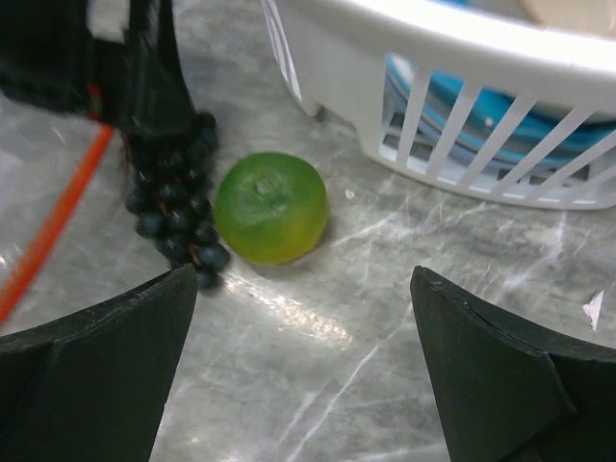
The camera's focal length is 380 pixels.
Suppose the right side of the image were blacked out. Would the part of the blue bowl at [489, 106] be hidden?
yes
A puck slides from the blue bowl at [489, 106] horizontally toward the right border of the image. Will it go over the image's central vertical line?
no
